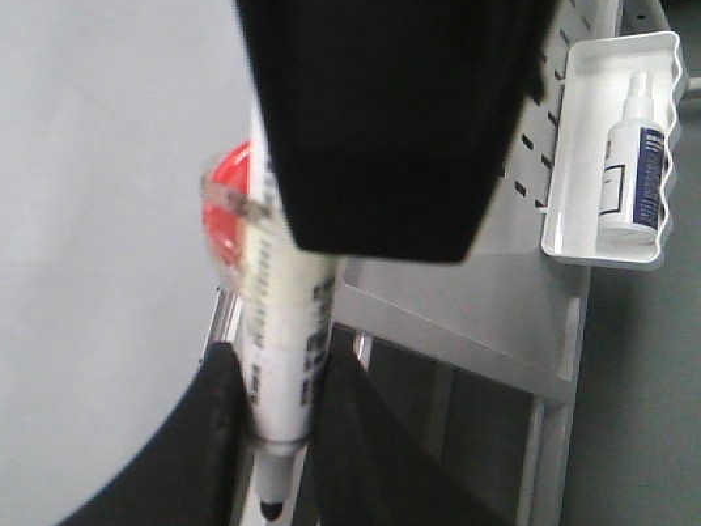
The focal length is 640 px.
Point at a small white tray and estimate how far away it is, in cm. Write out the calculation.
Position in the image: (576, 229)
Opposite edges: (601, 266), (627, 36)
Size in pixels = √((627 − 601)² + (266 − 36)²) = 231 px
Real size ≈ 19.5 cm
Depth = focal length × real size / size in pixels = 640 × 19.5 / 231 = 54.0 cm
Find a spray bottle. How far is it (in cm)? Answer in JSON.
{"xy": [629, 170], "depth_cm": 48.6}
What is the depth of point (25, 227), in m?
0.232
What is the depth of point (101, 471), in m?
0.244
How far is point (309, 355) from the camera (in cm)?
11.1
